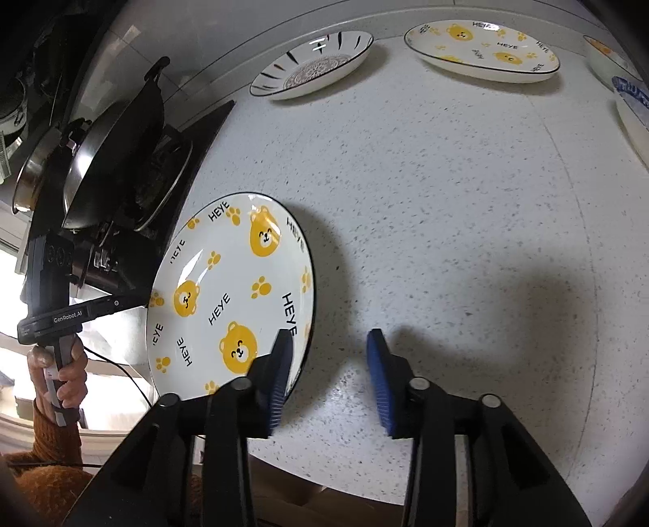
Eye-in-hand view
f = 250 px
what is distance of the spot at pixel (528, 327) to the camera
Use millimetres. 103 millimetres.
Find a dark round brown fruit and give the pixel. Not visible.
